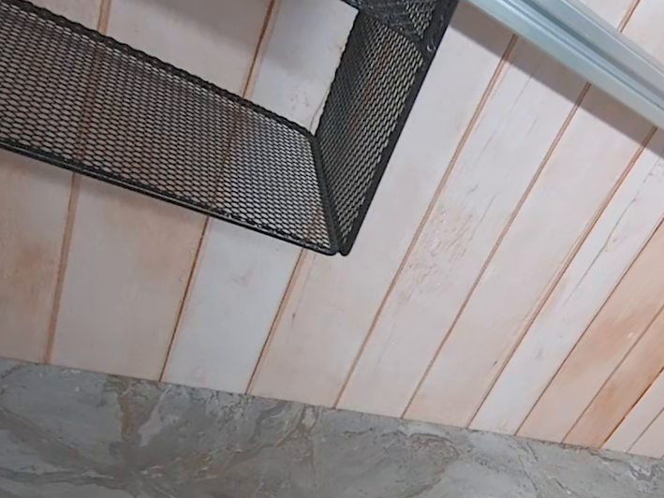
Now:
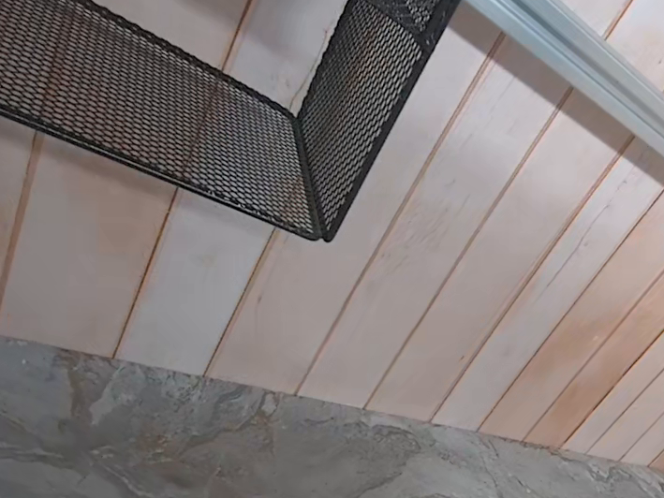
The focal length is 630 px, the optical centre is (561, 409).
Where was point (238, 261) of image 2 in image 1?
[271, 281]
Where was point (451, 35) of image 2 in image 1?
[462, 40]
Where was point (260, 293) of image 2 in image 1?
[294, 310]
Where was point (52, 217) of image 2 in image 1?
[95, 250]
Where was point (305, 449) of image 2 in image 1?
[345, 461]
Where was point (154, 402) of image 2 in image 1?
[199, 422]
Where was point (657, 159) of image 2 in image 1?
out of view
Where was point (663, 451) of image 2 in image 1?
out of view
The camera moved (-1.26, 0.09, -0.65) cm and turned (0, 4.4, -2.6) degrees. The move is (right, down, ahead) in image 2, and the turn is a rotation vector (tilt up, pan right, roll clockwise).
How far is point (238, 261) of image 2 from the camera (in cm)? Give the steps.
Same point in image 1: (271, 281)
Lens distortion: small, but non-square pixels can throw off triangulation
Depth ≈ 46.6 cm
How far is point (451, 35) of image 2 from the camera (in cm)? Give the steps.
Same point in image 1: (462, 40)
Lens distortion: small, but non-square pixels can throw off triangulation
Depth ≈ 41.4 cm
